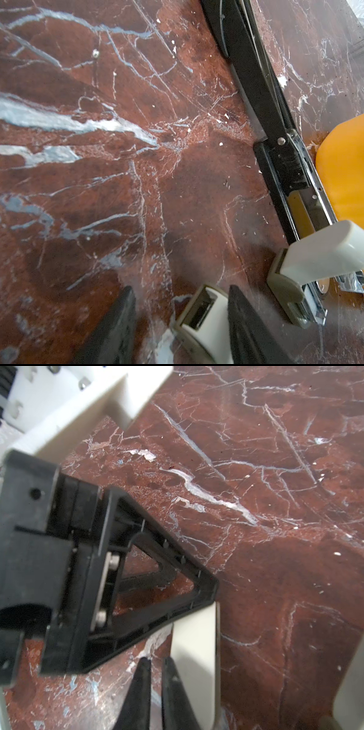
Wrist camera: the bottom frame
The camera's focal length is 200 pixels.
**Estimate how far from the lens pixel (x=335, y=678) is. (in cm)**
roughly 12.3 cm

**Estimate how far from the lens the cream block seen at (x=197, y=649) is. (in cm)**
roughly 11.0 cm

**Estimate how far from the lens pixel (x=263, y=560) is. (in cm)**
roughly 16.4 cm

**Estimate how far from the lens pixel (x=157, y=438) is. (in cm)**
roughly 27.7 cm

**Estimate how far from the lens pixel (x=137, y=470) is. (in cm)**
roughly 24.7 cm

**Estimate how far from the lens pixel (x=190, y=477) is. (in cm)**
roughly 22.6 cm

